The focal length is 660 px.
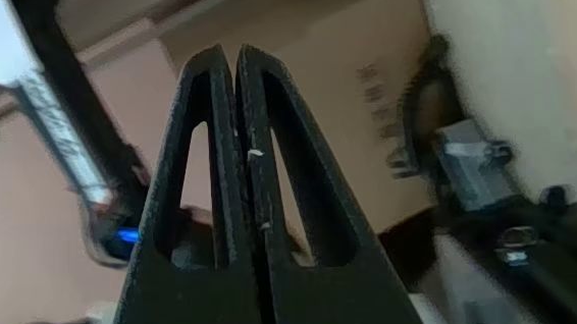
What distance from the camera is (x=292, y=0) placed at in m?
1.133

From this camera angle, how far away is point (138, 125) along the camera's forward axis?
1243 millimetres

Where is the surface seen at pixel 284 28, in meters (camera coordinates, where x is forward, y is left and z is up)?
(1.089, 0.011, 0.223)

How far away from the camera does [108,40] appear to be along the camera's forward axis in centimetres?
109.1

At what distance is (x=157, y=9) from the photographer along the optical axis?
1.091m

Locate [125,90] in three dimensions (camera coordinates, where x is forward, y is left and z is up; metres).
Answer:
(1.197, 0.309, 0.134)

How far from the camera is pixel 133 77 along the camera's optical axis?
3.899 ft

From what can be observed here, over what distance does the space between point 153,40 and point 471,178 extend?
608mm

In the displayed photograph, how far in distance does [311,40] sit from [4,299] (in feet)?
3.071

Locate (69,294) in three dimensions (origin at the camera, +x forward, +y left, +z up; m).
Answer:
(1.511, 0.517, -0.313)

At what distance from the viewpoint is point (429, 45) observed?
45.12 inches

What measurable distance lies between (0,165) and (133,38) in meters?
0.451

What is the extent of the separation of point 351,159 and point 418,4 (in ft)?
1.038

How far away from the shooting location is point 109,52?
1.084 m

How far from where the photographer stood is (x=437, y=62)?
1.165 meters

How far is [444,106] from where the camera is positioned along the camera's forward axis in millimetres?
1225
